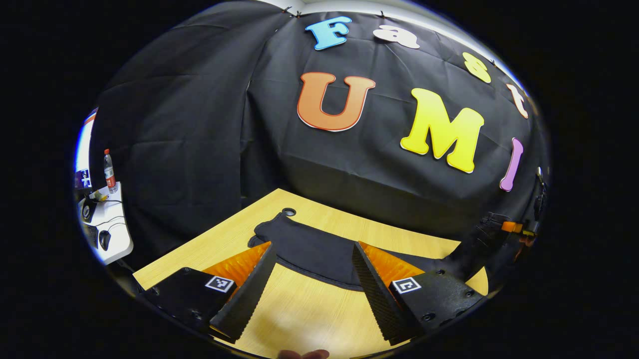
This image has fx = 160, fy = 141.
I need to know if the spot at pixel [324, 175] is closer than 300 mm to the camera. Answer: no
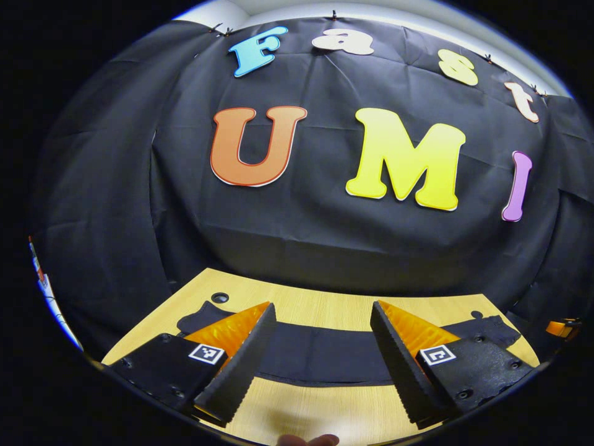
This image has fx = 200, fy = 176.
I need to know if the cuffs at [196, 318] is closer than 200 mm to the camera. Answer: no
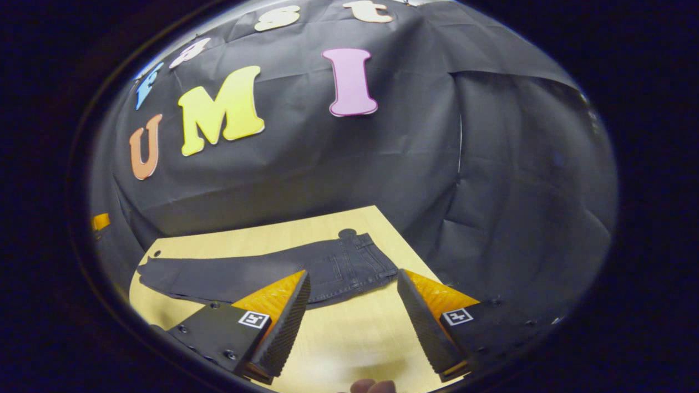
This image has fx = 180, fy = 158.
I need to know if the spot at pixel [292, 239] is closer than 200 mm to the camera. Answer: no
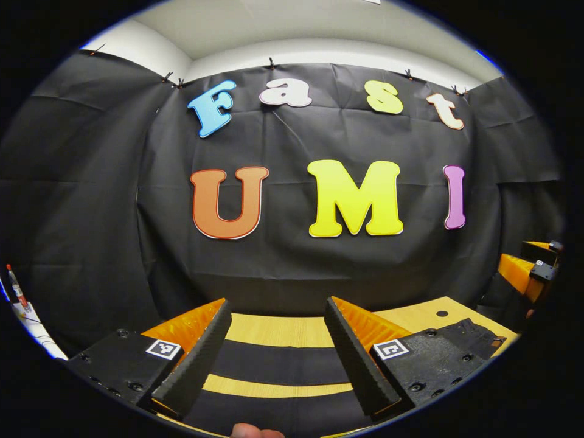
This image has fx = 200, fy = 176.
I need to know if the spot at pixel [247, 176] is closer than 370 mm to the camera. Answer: no
